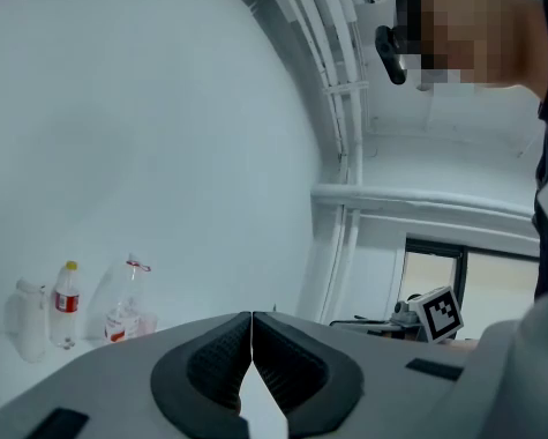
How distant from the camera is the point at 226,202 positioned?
2.692ft

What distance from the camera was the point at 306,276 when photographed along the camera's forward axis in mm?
2089

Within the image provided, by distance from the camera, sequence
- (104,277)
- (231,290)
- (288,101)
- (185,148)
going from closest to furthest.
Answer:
(104,277) < (185,148) < (231,290) < (288,101)

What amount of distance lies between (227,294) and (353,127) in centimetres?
217.7

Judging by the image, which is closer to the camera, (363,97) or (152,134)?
(152,134)

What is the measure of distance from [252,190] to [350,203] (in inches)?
57.70

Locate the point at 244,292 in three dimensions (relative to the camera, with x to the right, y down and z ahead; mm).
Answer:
(-177, 450, 1001)

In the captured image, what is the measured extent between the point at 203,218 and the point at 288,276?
1.158 metres

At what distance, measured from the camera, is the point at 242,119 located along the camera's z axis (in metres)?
0.872

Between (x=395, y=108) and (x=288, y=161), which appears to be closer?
(x=288, y=161)

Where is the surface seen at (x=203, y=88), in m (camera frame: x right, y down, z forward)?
(-0.287, -0.575, 0.617)

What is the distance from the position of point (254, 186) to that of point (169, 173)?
0.545m

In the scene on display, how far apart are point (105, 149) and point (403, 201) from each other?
7.429 feet

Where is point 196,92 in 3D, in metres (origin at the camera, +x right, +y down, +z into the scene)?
(-0.304, -0.531, 0.590)

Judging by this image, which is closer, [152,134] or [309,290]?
[152,134]

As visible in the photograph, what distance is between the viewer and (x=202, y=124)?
64.1 cm

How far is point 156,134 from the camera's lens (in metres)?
0.472

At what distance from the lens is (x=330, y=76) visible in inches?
53.11

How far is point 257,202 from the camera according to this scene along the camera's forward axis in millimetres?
1067

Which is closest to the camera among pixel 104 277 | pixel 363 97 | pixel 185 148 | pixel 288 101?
pixel 104 277

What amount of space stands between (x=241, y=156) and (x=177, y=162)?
399 mm

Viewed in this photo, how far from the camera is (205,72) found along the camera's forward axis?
611 millimetres

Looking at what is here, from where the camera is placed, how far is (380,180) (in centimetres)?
202.7
